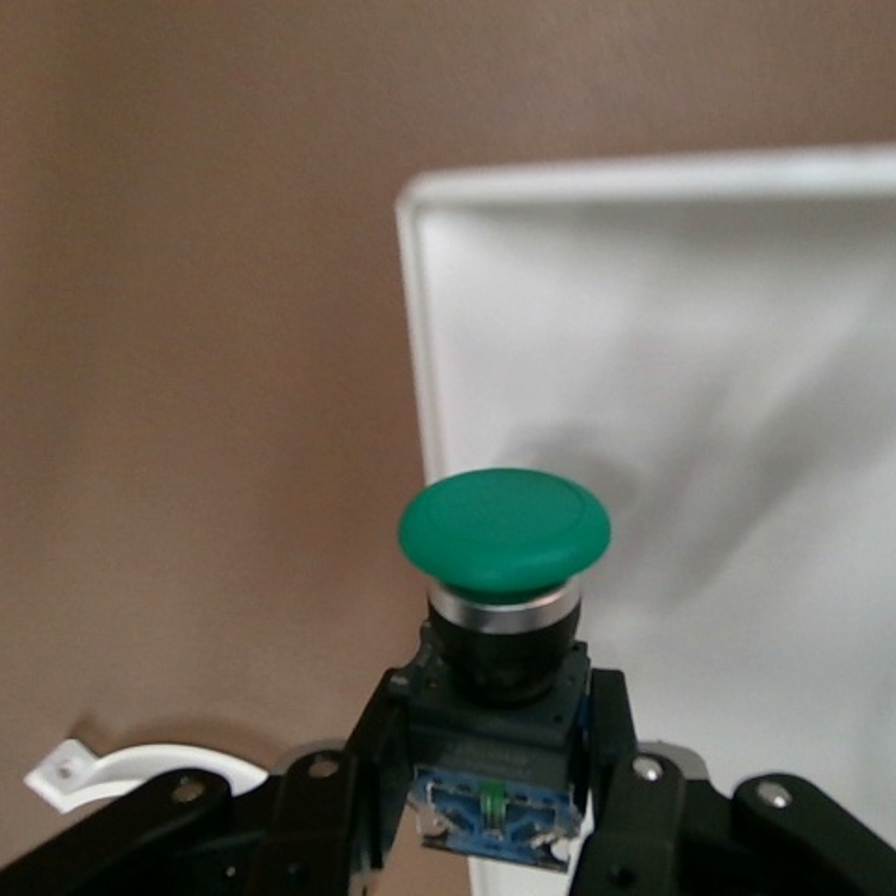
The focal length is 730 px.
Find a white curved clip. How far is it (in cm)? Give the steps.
Position in the image: (71, 775)
Edges: (24, 780), (238, 758)
Apparent span = sqrt((238 - 24)^2 + (780 - 758)^2) = 215 px
True span: about 9.9 cm
Distance = focal length * true span / apparent span = 730 * 9.9 / 215 = 33.6 cm
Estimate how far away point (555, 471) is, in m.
0.270
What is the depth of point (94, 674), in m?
0.340
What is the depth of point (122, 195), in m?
0.253
